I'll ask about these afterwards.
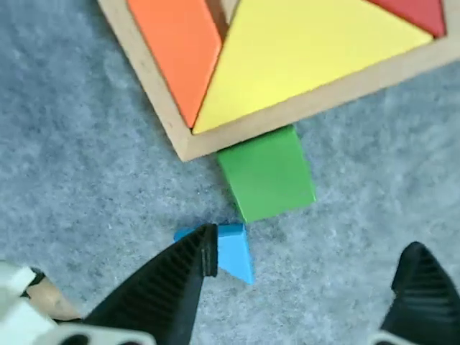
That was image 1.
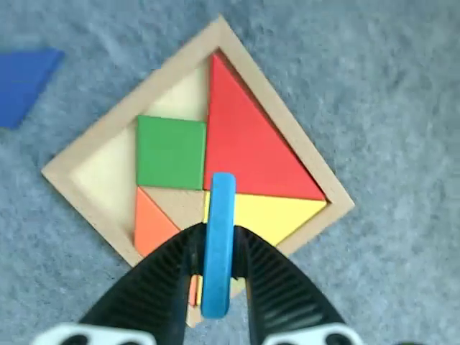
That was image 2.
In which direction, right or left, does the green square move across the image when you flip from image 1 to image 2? Left
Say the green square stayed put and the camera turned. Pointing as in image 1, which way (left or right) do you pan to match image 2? Right
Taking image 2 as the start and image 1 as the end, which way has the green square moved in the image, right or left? Right
